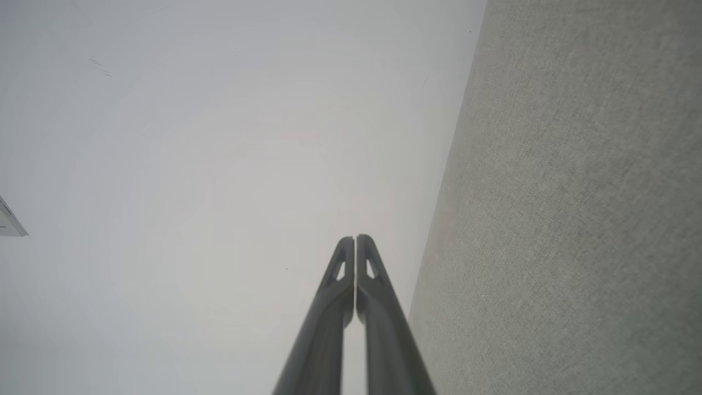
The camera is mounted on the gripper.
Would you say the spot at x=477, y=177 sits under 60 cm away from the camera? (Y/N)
Y
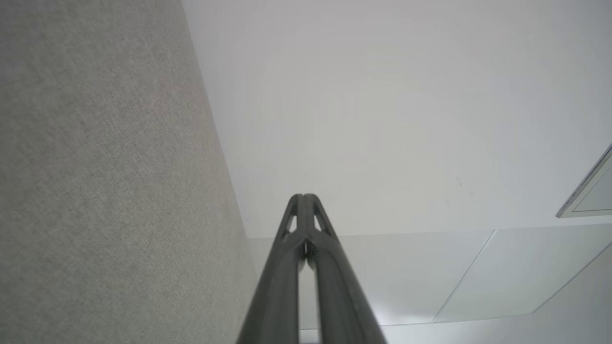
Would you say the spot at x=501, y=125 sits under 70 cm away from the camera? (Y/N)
Y
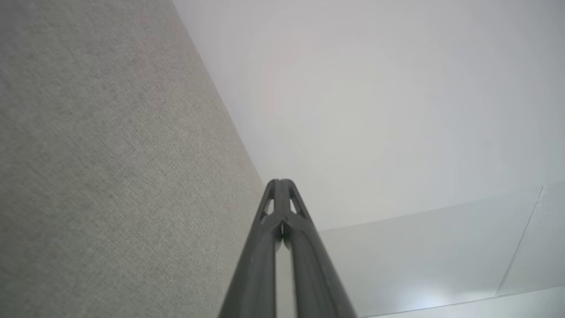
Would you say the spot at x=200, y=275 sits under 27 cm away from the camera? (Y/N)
Y
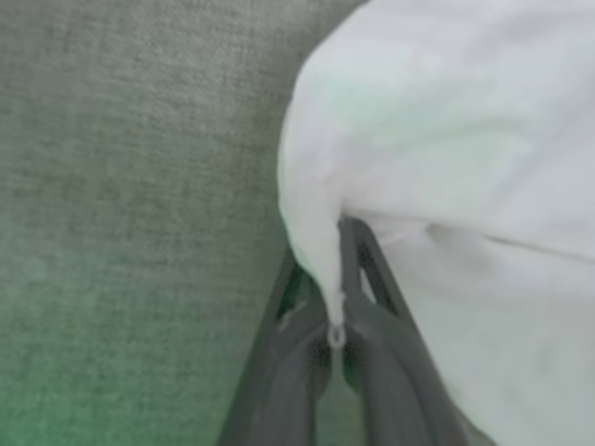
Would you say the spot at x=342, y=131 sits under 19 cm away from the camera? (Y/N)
Y
